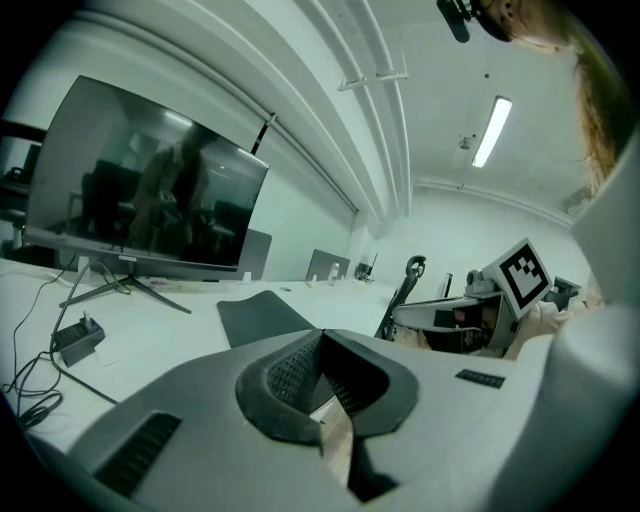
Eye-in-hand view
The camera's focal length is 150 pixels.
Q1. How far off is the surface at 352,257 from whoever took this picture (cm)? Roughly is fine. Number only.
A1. 224

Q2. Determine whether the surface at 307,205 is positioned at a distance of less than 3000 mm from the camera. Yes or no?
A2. Yes.

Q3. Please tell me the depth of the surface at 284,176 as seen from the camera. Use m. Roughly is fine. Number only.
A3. 1.05

